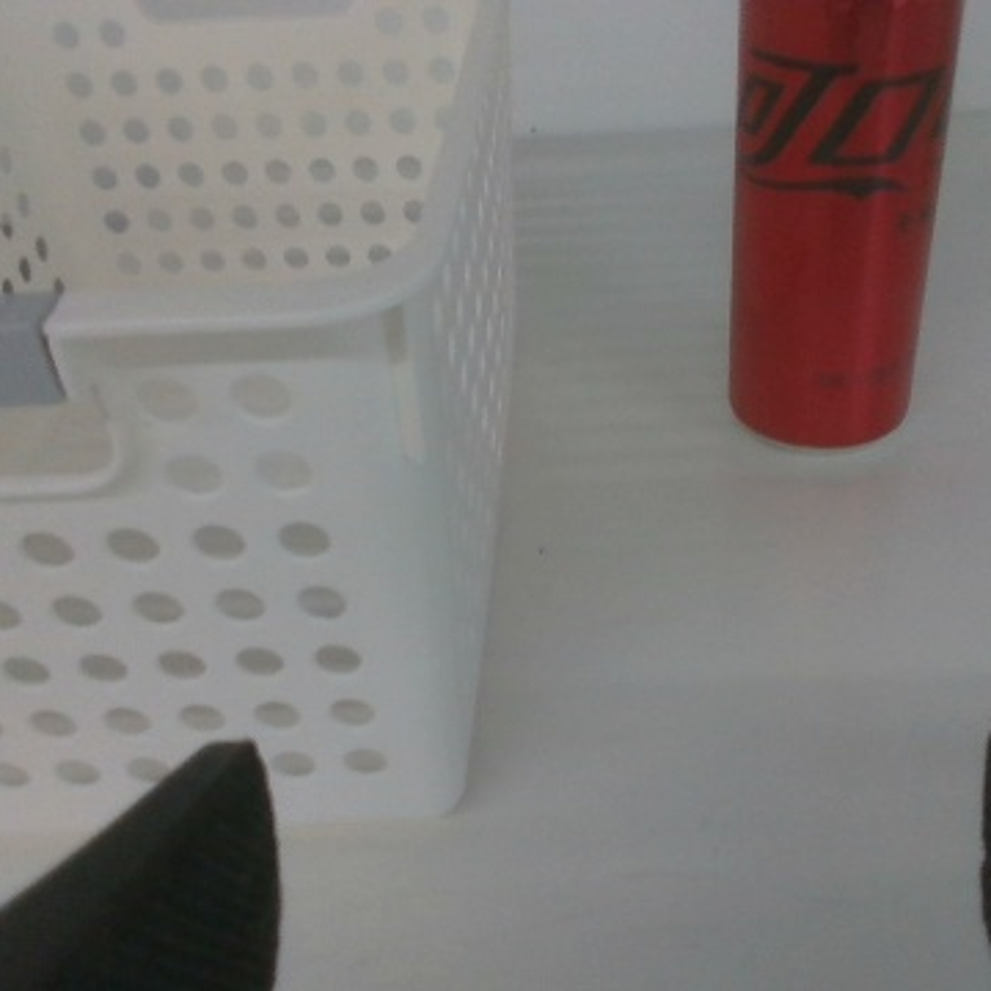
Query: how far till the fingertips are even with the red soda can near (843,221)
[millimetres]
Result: 225
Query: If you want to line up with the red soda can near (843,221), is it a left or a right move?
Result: right
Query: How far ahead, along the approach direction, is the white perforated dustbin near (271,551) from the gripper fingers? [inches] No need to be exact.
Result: 4
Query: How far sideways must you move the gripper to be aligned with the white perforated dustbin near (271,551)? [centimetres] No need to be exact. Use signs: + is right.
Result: -6
